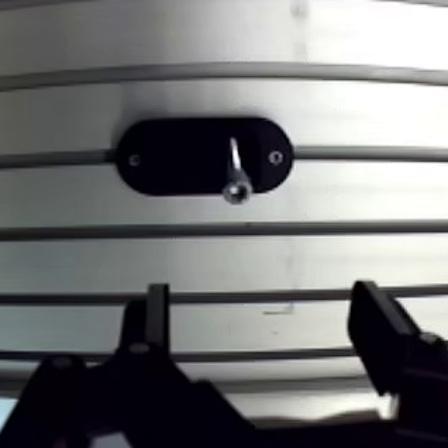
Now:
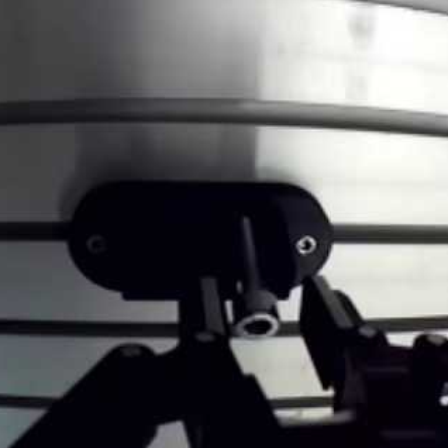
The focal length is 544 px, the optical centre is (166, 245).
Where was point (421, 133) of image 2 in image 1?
[352, 79]
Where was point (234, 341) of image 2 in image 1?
[235, 240]
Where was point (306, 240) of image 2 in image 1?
[275, 153]
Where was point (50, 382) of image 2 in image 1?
[100, 279]
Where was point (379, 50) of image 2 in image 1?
[313, 24]
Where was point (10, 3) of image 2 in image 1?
[76, 7]
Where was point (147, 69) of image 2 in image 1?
[163, 46]
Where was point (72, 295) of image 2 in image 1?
[118, 204]
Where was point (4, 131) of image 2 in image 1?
[73, 89]
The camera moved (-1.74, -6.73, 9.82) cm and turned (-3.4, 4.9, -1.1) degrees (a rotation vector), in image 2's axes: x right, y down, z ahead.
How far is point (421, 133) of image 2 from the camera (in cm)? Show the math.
In image 1: (352, 79)
Lens distortion: too large to triangulate
Depth by eye: about 19.9 cm
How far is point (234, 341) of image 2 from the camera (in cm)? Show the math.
In image 1: (235, 240)
Lens distortion: small
Without the rotation = (235, 240) rotated by (3.4, -4.9, 1.1) degrees = (189, 209)
Parallax in y = 209 - 341 = -132 px
Pixels from centre = 209 - 245 = -36 px
Depth = (focal length * move down - pixels from centre * move ahead) / parallax = (544 * (-6.73) - (-36) * 9.82) / (-132) = (-3661.12 - (-353.52)) / (-132) = -3307.6 / (-132) = 25.1 cm
